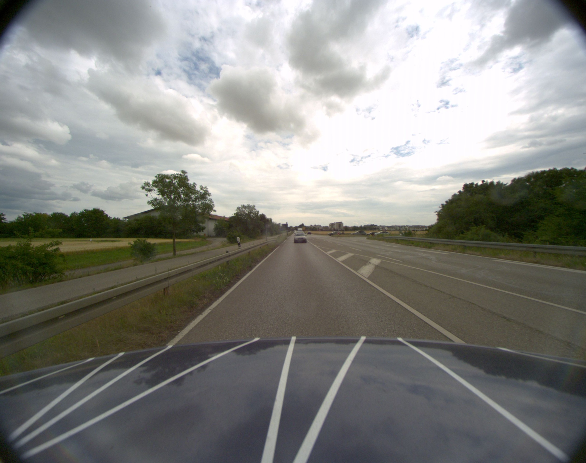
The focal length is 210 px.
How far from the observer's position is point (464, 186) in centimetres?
3438

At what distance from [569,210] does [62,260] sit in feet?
89.9

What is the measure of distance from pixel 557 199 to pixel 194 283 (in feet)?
75.1

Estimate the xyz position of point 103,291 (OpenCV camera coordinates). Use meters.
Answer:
(-5.95, 1.80, 6.42)

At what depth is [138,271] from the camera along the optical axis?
32.4 feet

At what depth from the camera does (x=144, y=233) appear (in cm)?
5288

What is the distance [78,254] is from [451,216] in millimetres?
38574

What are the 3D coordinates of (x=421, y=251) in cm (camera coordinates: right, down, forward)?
(937, 126, 1510)

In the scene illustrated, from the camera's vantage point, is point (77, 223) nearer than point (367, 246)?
No

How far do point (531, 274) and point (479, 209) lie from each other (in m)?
16.6

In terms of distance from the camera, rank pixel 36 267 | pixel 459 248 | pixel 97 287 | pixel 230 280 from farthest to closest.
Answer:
pixel 459 248, pixel 36 267, pixel 97 287, pixel 230 280

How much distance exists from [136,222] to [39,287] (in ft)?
181

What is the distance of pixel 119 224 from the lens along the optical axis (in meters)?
51.5

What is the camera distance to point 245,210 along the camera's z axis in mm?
50656

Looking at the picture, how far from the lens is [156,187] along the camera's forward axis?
633 inches

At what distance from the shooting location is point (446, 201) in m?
33.1

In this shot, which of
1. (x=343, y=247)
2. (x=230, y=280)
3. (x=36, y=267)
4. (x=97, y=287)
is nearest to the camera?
(x=230, y=280)

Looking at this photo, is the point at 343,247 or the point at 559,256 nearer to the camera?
the point at 559,256

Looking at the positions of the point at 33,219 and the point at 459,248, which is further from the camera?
the point at 33,219

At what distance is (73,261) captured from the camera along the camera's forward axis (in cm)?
1716

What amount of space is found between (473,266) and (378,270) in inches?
161

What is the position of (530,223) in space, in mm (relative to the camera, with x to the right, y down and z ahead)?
(24049, -1061, 20919)

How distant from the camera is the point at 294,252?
1664cm
